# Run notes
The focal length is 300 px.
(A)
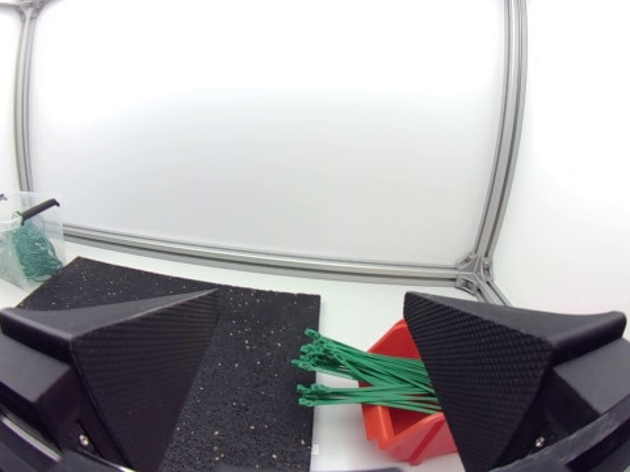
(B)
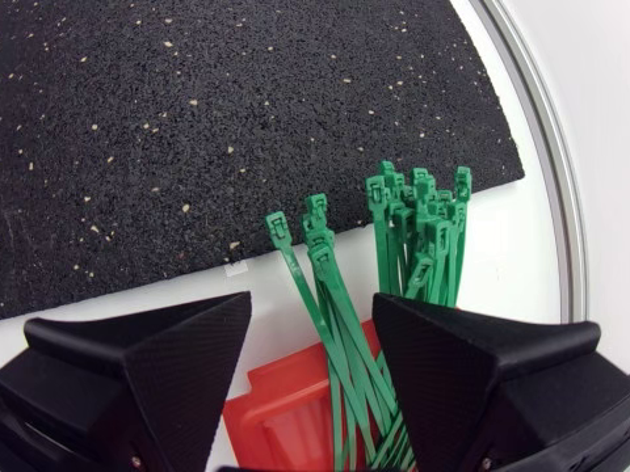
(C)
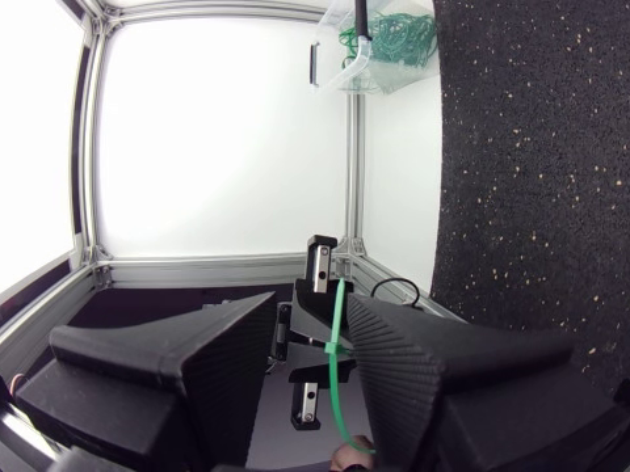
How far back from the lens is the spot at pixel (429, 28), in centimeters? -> 41.6
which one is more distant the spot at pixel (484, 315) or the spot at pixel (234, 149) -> spot at pixel (234, 149)
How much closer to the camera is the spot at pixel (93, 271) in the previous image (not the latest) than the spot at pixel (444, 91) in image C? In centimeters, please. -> 28.1
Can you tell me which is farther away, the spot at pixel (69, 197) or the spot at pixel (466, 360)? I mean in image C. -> spot at pixel (69, 197)
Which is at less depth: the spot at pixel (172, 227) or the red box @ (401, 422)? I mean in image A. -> red box @ (401, 422)
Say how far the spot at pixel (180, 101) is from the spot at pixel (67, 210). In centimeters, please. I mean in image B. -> 10.6
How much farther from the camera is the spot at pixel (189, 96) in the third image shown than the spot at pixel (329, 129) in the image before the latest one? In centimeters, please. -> 47.2
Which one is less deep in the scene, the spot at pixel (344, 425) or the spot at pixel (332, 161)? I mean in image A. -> spot at pixel (344, 425)
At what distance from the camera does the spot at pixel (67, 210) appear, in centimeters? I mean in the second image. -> 14.5
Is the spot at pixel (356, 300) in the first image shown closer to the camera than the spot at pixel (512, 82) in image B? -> No.
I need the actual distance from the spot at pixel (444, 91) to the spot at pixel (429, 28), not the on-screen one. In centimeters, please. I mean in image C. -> 13.2
